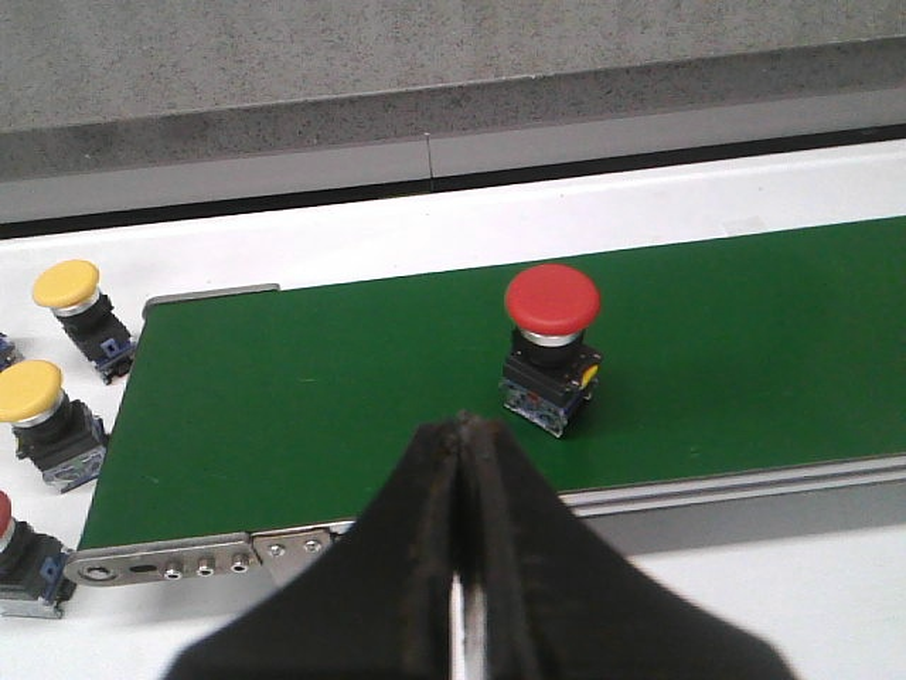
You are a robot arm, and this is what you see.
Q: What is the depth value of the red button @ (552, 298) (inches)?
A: 11.2 inches
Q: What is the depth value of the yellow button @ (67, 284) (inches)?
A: 16.2 inches
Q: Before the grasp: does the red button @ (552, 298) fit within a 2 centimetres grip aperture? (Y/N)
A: N
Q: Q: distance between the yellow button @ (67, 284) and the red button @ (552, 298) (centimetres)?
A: 29.7 centimetres
